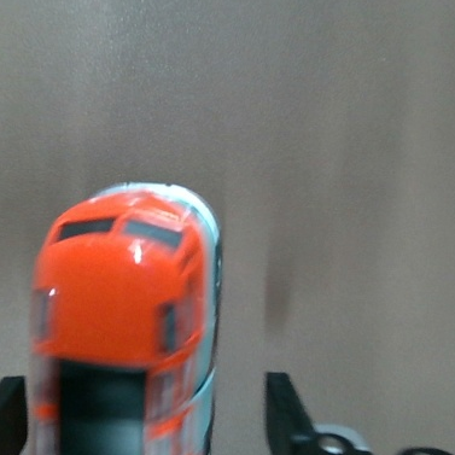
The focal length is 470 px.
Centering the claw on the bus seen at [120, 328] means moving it 4 millimetres to the left and 36 millimetres up.
